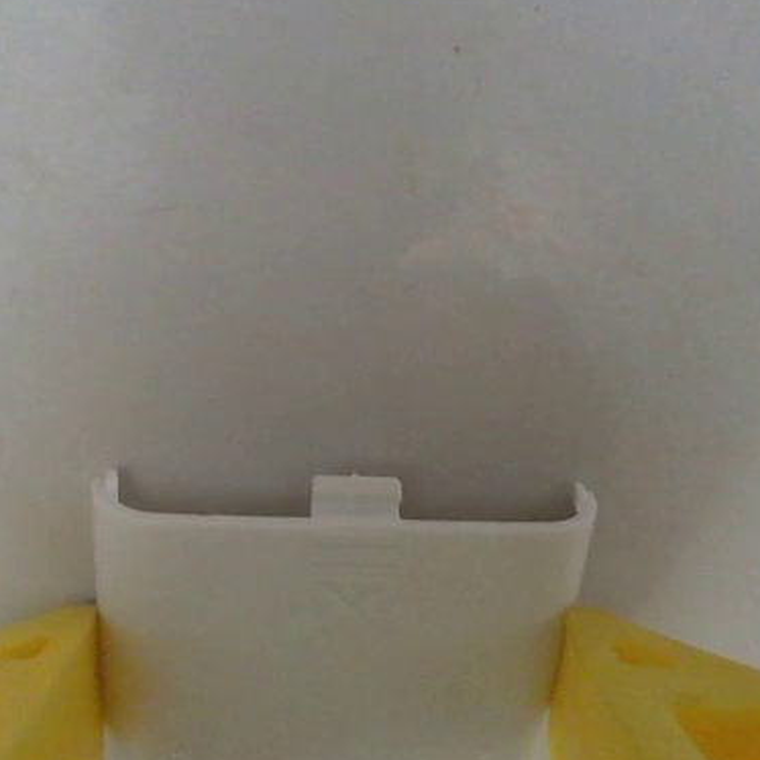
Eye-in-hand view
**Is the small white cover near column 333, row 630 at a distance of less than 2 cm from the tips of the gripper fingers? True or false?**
True

